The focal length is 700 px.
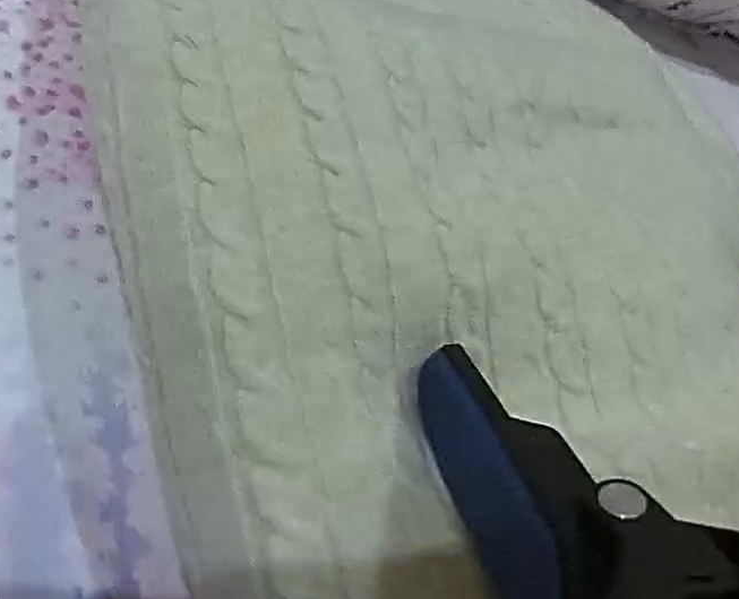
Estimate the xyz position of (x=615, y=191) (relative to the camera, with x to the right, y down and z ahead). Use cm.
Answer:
(6.8, -2.6, 18.1)

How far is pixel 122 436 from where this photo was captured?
13.5cm

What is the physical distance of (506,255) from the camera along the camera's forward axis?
150 millimetres

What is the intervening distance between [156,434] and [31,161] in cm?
8.5

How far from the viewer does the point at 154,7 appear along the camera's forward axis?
137mm

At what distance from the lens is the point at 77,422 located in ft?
0.43

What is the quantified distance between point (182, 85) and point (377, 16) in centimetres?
6.0

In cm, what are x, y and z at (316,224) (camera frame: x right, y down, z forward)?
(-1.0, -1.4, 12.9)

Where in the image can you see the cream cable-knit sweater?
(372, 167)

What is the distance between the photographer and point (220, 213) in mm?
121

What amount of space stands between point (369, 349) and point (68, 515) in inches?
2.58

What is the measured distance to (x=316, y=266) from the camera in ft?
0.41

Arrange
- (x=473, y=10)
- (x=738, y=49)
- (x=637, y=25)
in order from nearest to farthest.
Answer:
(x=473, y=10) < (x=637, y=25) < (x=738, y=49)

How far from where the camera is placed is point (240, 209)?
123 millimetres

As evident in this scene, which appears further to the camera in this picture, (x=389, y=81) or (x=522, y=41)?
(x=522, y=41)

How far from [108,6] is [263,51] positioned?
0.122 ft

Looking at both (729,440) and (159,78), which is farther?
(729,440)

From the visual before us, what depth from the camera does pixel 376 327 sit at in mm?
127
